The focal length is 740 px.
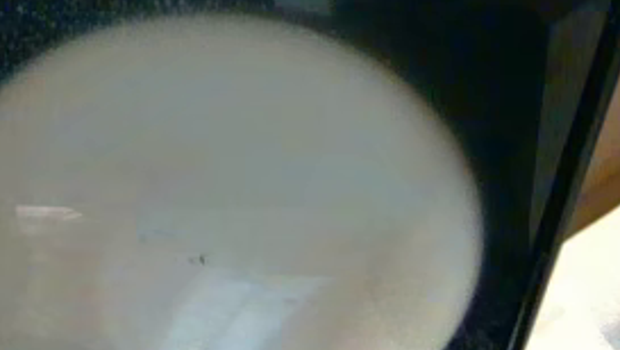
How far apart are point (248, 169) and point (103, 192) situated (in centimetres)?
1.5

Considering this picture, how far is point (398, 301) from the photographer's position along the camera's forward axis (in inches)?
3.19

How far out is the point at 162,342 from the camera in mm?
80

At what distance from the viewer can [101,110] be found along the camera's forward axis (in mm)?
67

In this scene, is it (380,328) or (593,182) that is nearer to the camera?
(380,328)

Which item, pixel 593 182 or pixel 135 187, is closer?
pixel 135 187

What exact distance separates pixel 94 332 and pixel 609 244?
8.516 ft

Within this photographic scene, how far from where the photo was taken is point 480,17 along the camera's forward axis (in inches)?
2.66

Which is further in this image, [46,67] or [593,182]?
[593,182]

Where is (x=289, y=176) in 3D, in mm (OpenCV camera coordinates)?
(-2, 0, 73)

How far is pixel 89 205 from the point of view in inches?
2.81

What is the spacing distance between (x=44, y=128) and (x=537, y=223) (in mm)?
50

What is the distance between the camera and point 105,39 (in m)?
0.064

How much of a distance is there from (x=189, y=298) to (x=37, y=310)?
1.7 cm

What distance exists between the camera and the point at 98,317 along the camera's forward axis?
0.078m

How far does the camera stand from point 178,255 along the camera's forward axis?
0.075m

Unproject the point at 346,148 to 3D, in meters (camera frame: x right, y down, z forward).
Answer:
(0.003, -0.003, 0.072)

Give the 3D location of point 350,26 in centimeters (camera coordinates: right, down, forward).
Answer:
(0.3, -1.3, 6.7)

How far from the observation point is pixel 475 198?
76 millimetres
